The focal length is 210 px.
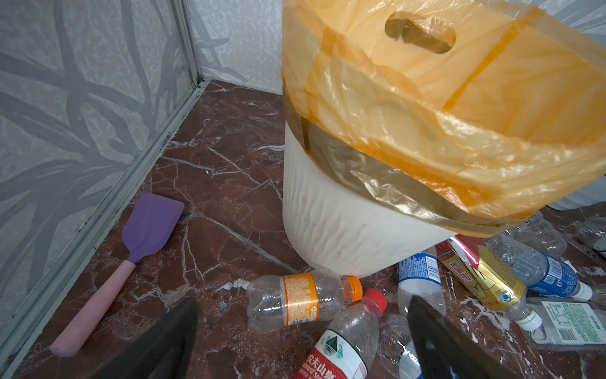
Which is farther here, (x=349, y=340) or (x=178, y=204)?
(x=178, y=204)

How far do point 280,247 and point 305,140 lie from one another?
240 mm

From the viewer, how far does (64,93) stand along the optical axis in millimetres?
313

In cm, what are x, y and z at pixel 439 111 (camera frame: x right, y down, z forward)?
(6.2, -3.3, 9.6)

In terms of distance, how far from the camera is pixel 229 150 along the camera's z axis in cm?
45.7

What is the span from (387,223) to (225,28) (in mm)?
580

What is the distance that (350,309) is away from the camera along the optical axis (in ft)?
0.965

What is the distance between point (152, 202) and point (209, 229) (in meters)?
0.098

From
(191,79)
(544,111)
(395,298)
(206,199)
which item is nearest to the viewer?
(544,111)

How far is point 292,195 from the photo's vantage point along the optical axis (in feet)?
0.860

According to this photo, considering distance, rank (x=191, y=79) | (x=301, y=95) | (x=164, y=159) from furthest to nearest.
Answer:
(x=191, y=79) > (x=164, y=159) > (x=301, y=95)

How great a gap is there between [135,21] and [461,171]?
0.573 meters

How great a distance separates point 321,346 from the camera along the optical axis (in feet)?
0.829

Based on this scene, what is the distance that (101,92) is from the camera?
0.366 m

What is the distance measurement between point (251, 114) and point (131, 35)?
10.01 inches

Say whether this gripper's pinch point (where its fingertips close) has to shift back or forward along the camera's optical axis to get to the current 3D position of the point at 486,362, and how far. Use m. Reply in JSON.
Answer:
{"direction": "back", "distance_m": 0.035}

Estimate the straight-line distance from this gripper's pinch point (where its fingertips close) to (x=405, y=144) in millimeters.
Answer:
92

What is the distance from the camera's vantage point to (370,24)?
271 millimetres

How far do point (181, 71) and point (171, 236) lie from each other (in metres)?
0.441

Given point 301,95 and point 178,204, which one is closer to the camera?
point 301,95

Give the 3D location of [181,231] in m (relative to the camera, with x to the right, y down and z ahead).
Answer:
(-0.198, 0.067, 0.348)

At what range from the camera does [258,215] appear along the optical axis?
0.385 metres

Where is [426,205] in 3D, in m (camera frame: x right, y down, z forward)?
(0.079, 0.010, 0.134)

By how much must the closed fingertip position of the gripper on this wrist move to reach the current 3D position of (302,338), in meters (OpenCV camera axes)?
(0.002, 0.145, 0.203)

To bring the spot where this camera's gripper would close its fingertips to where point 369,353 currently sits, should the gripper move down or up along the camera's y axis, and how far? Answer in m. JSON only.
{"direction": "down", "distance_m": 0.132}

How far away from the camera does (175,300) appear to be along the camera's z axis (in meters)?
0.296

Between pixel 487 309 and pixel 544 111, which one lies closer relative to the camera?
pixel 544 111
